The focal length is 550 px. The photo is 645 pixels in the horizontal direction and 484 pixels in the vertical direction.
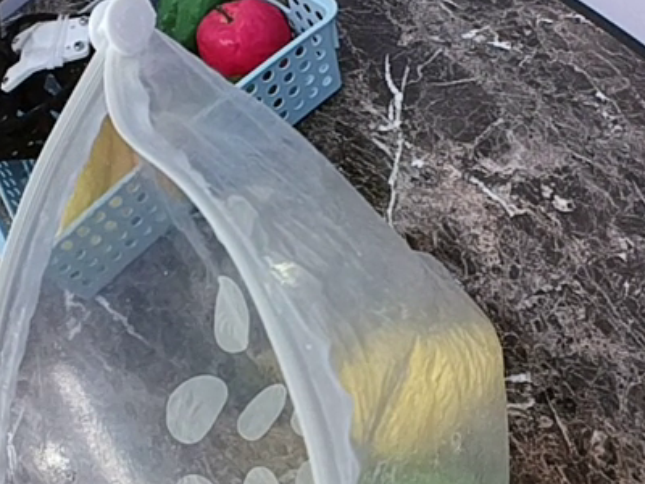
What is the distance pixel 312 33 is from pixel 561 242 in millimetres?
224

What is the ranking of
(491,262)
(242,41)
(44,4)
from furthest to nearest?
(44,4)
(242,41)
(491,262)

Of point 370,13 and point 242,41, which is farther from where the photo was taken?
point 370,13

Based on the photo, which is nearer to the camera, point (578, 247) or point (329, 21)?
point (578, 247)

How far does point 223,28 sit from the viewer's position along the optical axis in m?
0.410

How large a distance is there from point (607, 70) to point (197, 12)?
0.349m

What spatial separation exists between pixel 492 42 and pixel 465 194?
15.4 centimetres

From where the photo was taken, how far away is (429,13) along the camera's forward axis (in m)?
0.463

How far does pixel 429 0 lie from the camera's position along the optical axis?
0.471 m

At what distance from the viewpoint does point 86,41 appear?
13.25 inches

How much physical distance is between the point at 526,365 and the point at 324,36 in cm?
26.4

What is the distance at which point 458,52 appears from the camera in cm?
43.8

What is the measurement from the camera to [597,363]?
1.030 ft

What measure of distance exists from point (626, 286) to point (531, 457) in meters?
0.130

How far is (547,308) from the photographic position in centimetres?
33.6

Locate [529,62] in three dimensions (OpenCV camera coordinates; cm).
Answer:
(17.2, -14.9, 42.1)

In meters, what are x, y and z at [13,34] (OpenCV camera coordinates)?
(-0.237, -0.158, 0.358)

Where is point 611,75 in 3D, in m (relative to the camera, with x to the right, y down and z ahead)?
(0.240, -0.139, 0.402)

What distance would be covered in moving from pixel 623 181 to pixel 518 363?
159 mm

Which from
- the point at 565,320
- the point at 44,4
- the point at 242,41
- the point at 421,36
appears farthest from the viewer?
the point at 44,4

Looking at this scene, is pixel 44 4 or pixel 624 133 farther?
pixel 44 4

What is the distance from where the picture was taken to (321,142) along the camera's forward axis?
42.3 cm

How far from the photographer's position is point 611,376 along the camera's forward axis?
30.8 cm
